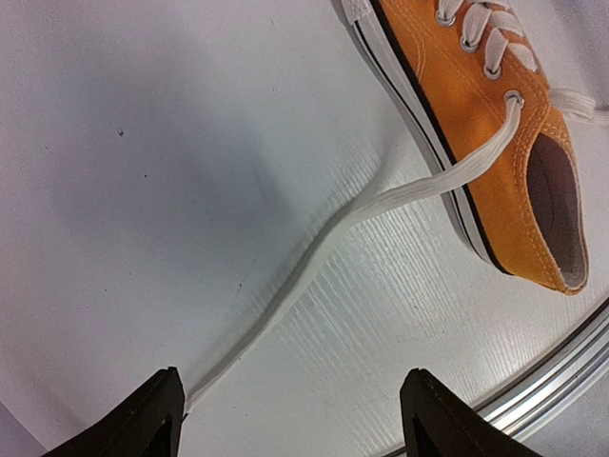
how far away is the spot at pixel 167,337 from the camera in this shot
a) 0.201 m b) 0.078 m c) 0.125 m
a
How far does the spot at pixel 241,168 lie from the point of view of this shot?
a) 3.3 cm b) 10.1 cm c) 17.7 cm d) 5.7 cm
c
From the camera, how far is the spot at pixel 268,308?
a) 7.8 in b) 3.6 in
a
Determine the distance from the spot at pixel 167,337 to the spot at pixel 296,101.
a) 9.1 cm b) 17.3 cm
b
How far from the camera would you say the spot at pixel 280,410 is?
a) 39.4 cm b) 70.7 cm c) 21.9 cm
c
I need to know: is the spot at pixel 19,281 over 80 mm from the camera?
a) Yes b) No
a
